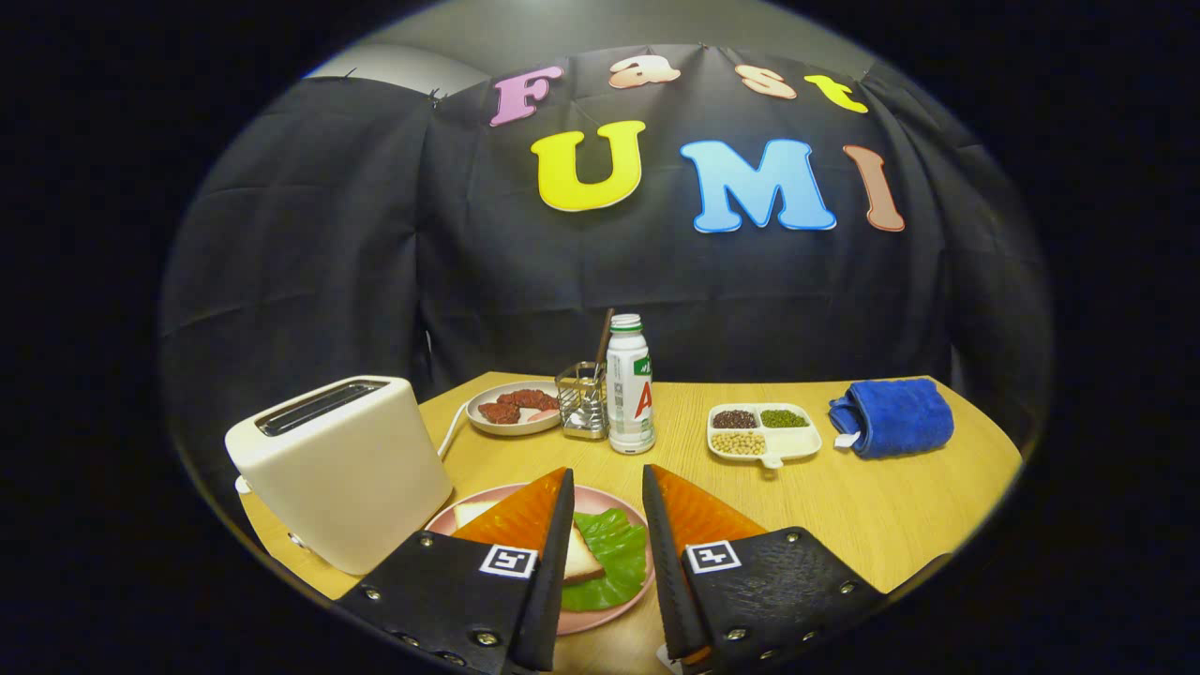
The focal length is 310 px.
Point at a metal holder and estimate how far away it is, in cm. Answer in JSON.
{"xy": [582, 401], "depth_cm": 46.6}
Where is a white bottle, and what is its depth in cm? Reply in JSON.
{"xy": [629, 384], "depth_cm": 38.1}
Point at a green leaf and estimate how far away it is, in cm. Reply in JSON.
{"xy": [612, 555], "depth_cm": 20.5}
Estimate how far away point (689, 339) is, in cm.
70.4
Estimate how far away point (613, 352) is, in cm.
38.3
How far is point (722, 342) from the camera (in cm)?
68.9
